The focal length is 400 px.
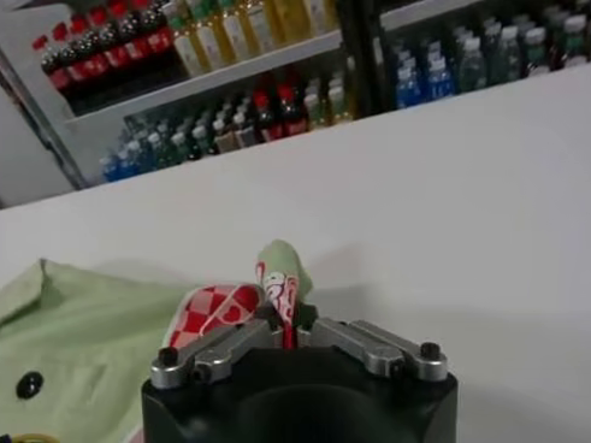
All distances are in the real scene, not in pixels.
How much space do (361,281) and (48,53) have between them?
1301 mm

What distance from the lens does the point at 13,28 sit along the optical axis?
171.6 centimetres

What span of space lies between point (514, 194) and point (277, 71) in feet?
3.680

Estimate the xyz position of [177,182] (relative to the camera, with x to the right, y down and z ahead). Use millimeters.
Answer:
(-123, -41, 411)

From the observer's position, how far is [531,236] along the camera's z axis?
0.217m

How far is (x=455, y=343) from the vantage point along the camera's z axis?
0.183 metres

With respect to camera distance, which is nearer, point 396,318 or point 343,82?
point 396,318

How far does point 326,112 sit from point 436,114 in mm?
835

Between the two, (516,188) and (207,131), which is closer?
(516,188)

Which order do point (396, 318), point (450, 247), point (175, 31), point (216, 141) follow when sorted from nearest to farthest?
point (396, 318) < point (450, 247) < point (175, 31) < point (216, 141)

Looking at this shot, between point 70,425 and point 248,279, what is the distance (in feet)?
0.432

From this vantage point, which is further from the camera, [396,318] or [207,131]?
[207,131]

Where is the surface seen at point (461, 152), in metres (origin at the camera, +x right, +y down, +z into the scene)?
(0.120, -0.050, 0.296)

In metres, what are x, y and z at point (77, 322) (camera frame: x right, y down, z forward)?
(-0.156, 0.072, 0.276)

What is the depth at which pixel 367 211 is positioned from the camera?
276 millimetres

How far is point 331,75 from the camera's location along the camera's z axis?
47.99 inches

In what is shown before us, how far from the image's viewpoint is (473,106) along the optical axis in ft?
1.117

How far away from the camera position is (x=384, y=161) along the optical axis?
1.044 feet

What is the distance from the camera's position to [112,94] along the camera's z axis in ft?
3.895

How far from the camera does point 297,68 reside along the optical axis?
1.257 meters

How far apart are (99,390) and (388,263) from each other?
7.65 inches

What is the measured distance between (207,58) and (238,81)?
9.52 inches

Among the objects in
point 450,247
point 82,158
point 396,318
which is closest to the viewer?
point 396,318
